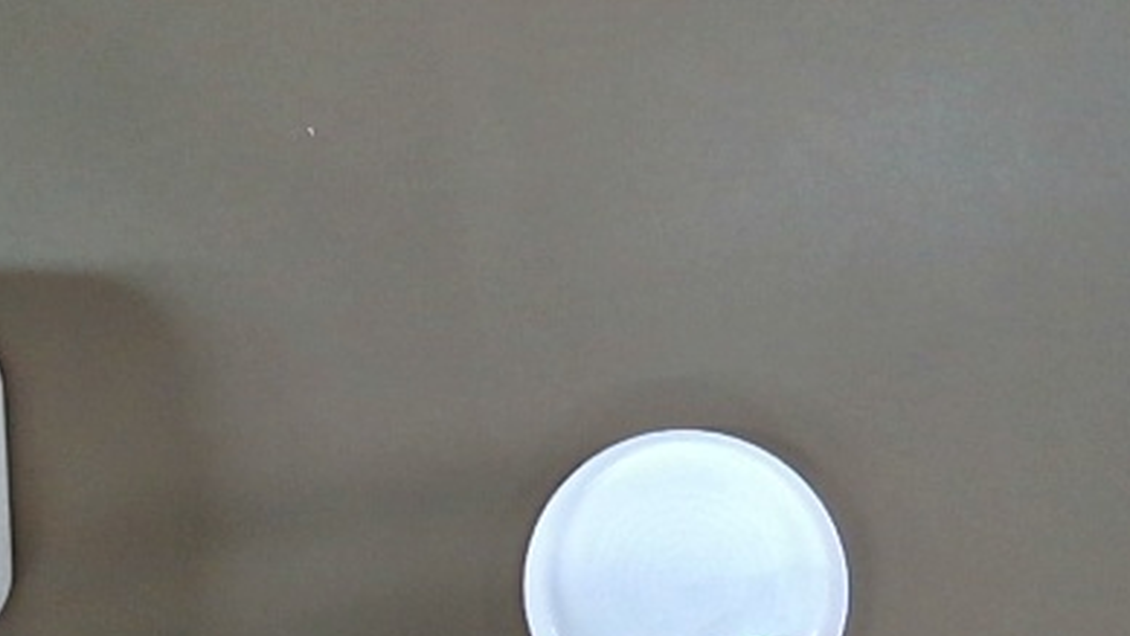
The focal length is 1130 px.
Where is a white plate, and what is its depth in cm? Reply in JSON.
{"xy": [681, 547], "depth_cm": 64.9}
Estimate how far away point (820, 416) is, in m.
0.644
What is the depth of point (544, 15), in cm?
63.5
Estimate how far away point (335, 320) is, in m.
0.652
